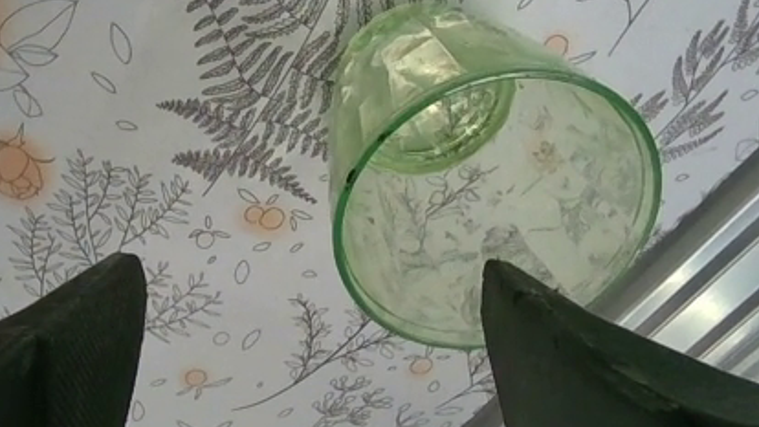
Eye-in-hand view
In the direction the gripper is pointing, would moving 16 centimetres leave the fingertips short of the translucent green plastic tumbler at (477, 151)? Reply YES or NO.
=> NO
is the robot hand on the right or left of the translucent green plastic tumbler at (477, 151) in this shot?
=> Left
